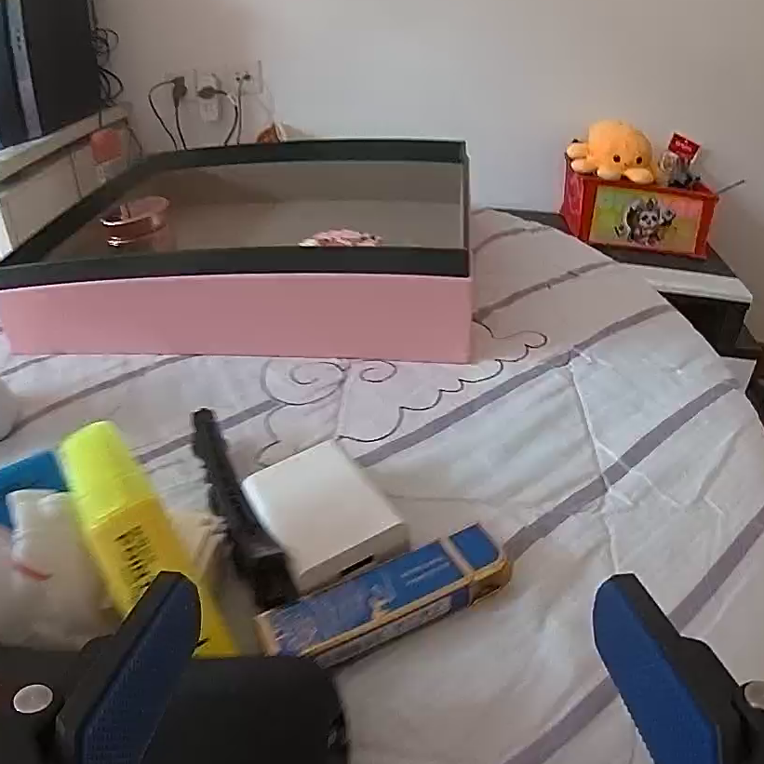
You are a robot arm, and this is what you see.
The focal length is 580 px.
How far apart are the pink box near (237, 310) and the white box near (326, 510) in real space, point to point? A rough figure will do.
14 cm
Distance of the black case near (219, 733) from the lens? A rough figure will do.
12 cm
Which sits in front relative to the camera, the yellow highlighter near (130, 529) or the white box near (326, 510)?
the yellow highlighter
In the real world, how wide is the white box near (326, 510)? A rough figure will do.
4 cm
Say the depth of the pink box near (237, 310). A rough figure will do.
28 cm
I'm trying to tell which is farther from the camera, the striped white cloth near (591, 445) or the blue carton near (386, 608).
the striped white cloth
